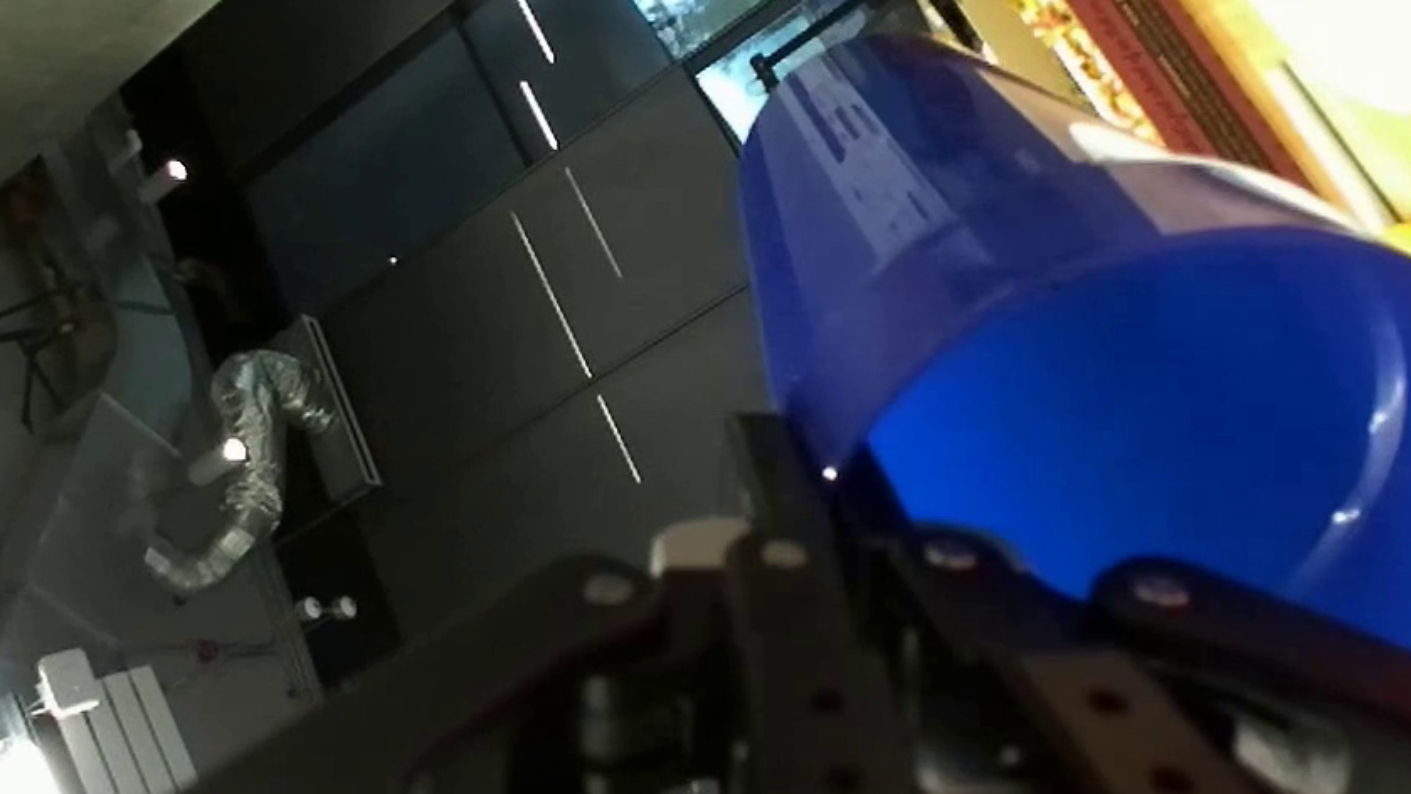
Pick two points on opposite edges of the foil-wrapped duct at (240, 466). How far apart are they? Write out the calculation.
Actual size ≈ 112.6 cm
Opposite edges: (178, 591), (294, 358)
Size in pixels = √((294 - 178)² + (591 - 358)²) = 260 px
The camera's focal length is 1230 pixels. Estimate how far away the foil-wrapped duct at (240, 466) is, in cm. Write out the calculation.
Distance = focal length · actual size / size in pixels = 1230 · 112.6 / 260 = 532.7 cm
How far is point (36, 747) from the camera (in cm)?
400.6
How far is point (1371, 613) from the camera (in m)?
0.172
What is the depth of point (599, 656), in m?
0.110
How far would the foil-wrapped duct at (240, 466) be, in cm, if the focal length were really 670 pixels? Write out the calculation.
Distance = focal length · actual size / size in pixels = 670 · 112.6 / 260 = 290.2 cm
